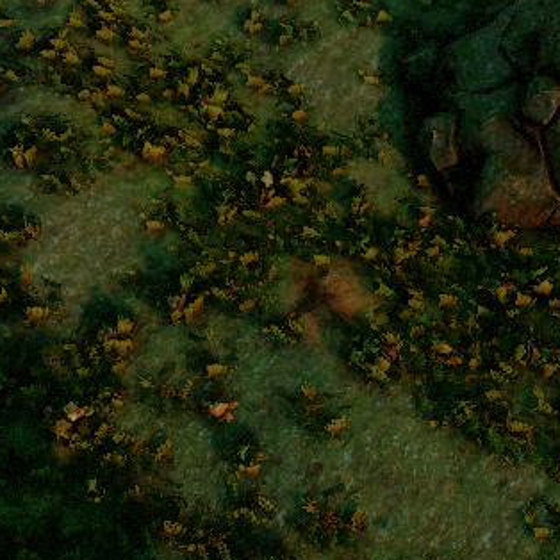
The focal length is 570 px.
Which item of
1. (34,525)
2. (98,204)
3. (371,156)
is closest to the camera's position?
(34,525)

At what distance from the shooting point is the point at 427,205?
378 inches

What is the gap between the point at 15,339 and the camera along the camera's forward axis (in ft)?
23.8

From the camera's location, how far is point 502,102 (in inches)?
348

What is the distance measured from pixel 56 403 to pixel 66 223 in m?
2.50

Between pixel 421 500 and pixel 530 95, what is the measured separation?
5909 mm

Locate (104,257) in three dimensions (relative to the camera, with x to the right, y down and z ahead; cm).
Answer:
(-249, -31, 802)

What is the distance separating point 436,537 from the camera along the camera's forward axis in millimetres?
7258

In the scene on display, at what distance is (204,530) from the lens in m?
6.98

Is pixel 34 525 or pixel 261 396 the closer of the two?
pixel 34 525

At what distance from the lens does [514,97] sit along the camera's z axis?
8.76 metres

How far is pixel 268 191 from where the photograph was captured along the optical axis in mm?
8797

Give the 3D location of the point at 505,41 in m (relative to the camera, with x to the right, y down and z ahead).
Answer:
(3.58, -3.78, 9.21)

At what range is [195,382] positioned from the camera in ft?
25.1

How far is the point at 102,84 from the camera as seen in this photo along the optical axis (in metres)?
9.00

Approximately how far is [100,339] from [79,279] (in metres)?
0.99

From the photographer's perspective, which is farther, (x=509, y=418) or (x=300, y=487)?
(x=509, y=418)

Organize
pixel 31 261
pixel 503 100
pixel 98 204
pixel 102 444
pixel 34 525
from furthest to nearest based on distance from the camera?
pixel 503 100
pixel 98 204
pixel 31 261
pixel 102 444
pixel 34 525

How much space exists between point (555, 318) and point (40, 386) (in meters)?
7.39

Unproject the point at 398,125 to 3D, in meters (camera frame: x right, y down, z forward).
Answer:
(2.05, -2.67, 9.97)

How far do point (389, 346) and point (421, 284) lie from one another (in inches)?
50.5

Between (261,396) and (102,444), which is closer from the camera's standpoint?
(102,444)

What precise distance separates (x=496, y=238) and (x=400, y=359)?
2910 millimetres
